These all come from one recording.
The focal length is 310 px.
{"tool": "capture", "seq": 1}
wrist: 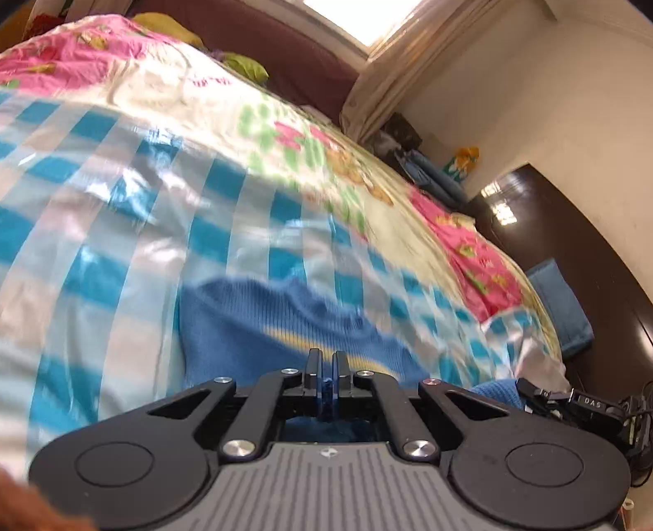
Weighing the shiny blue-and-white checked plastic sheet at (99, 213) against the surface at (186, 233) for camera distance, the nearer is the shiny blue-and-white checked plastic sheet at (99, 213).
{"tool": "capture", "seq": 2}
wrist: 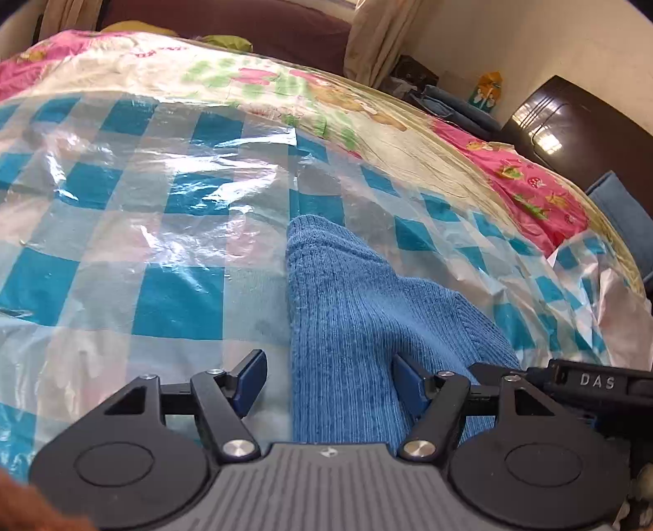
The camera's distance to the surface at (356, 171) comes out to 38.6cm.
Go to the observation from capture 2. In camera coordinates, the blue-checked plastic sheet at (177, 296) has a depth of 17.6cm.
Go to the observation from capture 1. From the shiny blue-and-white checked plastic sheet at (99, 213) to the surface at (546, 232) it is 146.8cm.
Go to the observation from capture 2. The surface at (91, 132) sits 23.3cm from the camera.
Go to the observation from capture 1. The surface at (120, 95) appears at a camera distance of 39.1cm.
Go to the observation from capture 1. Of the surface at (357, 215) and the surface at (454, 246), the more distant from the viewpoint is the surface at (454, 246).
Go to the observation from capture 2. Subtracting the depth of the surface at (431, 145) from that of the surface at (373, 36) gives 75.3cm.
